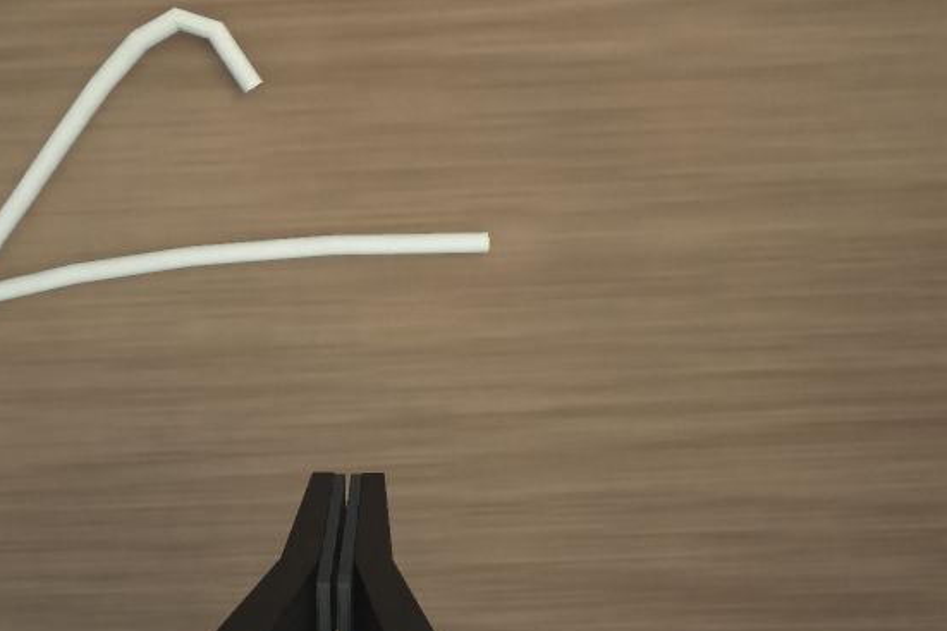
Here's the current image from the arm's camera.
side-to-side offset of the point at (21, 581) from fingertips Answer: Left: 12.9 cm
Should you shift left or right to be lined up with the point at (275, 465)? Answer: Left
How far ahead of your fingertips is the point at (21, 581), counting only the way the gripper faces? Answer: 11.0 cm
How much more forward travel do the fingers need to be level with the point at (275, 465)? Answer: 11.0 cm
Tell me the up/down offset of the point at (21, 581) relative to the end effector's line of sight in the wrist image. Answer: Down: 10.6 cm
